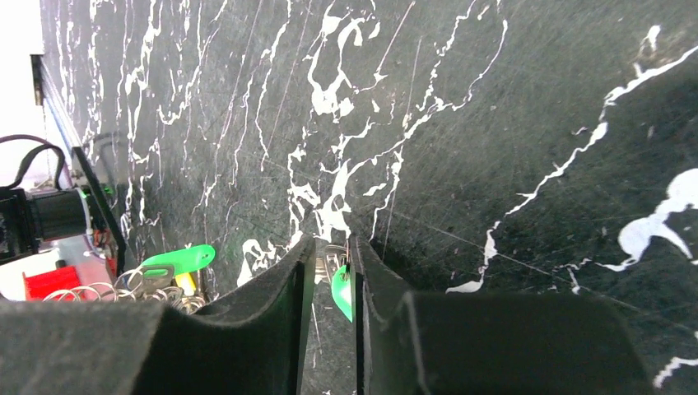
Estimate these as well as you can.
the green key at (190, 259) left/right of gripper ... left
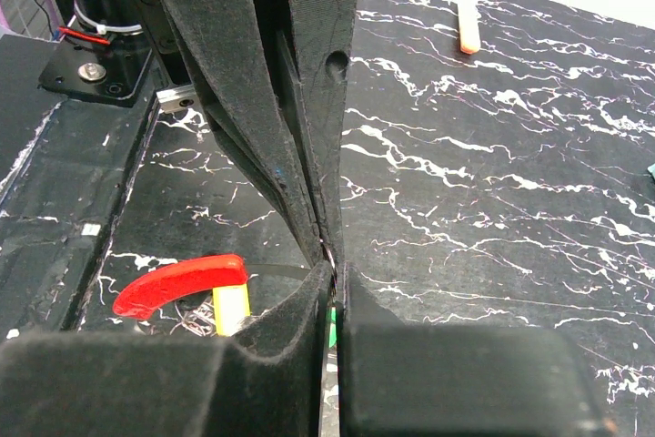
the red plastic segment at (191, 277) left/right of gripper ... left
